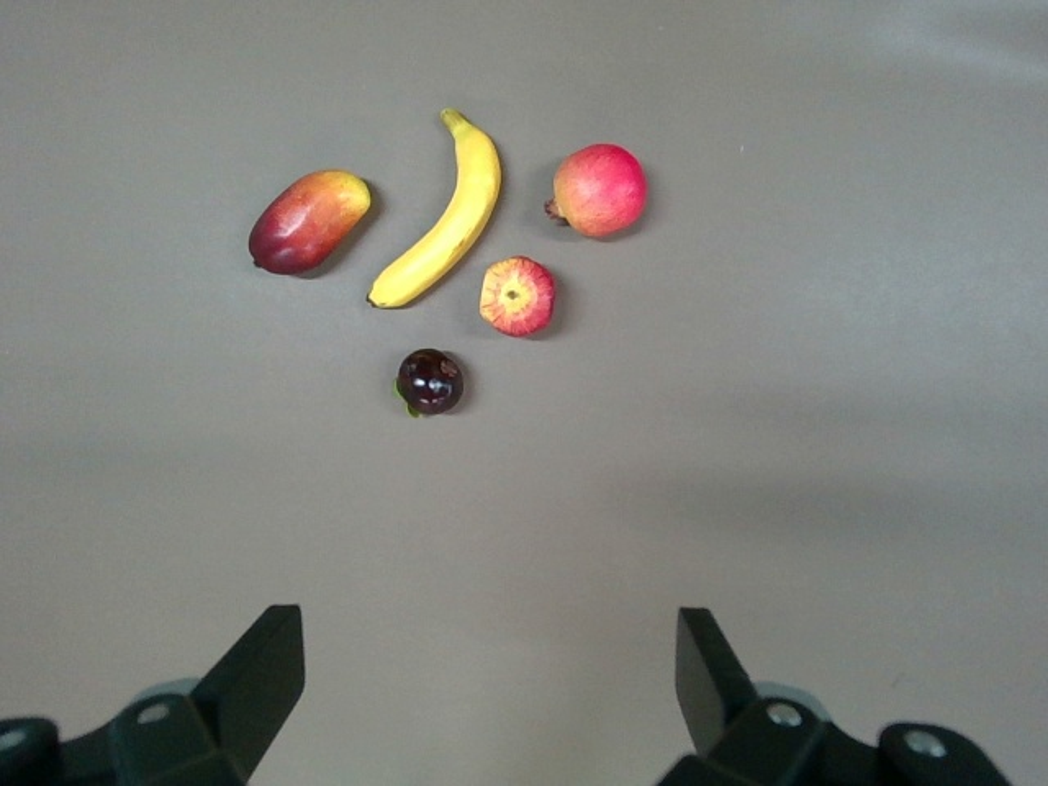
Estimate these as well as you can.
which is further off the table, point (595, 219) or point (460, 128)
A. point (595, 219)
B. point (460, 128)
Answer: A
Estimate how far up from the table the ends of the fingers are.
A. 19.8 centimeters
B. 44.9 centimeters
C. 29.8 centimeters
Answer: B
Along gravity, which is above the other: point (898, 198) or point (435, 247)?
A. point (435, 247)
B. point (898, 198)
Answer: A
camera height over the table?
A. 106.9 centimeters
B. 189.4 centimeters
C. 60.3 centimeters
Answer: C
